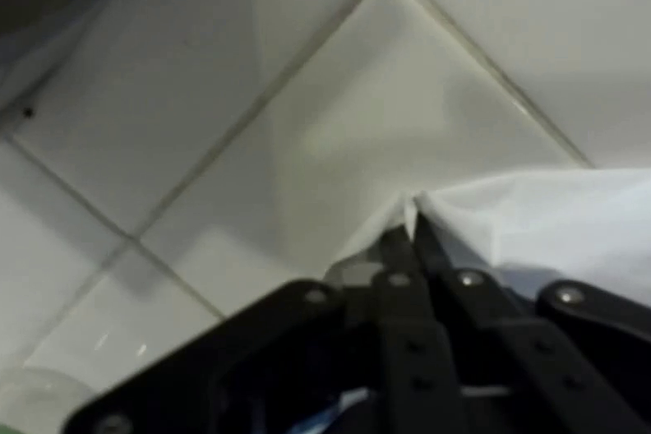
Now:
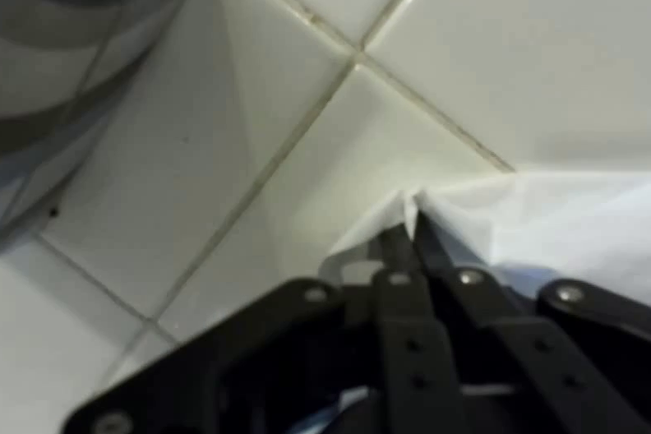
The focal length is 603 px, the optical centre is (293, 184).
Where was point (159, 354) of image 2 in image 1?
[138, 273]
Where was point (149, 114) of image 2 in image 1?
[144, 11]
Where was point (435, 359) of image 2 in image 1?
on the gripper
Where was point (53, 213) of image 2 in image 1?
[28, 113]
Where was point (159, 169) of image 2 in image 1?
[152, 75]
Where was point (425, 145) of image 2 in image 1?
[449, 71]
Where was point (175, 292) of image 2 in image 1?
[161, 209]
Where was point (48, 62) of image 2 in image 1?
out of view
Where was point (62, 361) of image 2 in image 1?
[31, 274]
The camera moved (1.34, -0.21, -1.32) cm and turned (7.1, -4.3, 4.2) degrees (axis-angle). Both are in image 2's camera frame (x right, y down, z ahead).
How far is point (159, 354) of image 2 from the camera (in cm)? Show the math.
Same point in image 1: (138, 273)
Lens distortion: small
Without the rotation = (138, 273) rotated by (-7.1, 4.3, -4.2) degrees = (192, 359)
Shift in x = 192 - 159 = 33 px
Pixels from centre = 192 - 293 = -101 px
Depth = (focal length × move right - pixels from centre × move ahead) / shift = (603 × 1.34 - (-101) × (-1.32)) / 33 = (808.02 - 133.32) / 33 = 674.7 / 33 = 20.4 cm
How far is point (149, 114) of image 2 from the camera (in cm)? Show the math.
Same point in image 1: (144, 11)
Lens distortion: small
Without the rotation = (144, 11) rotated by (-7.1, 4.3, -4.2) degrees = (185, 101)
Shift in x = 185 - 149 = 36 px
Pixels from centre = 185 - 293 = -108 px
Depth = (focal length × move right - pixels from centre × move ahead) / shift = (603 × 1.34 - (-108) × (-1.32)) / 36 = (808.02 - 142.56) / 36 = 665.46 / 36 = 18.5 cm
